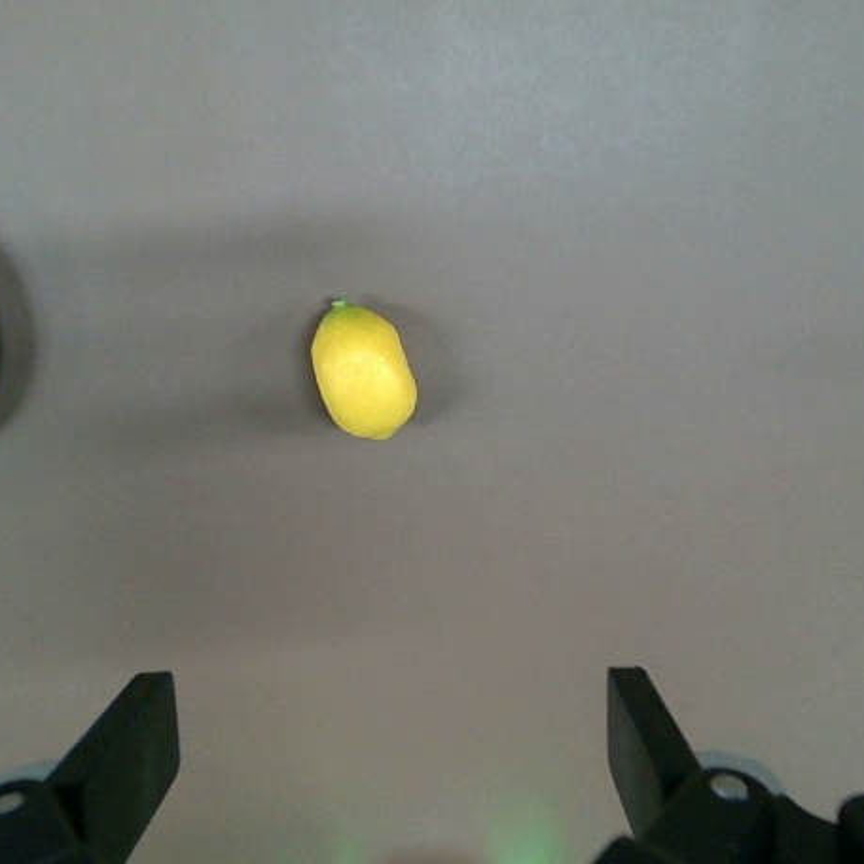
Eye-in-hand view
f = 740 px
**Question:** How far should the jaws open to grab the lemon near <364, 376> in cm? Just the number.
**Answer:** 5.5

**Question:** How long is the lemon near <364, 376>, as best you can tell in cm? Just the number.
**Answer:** 9.3

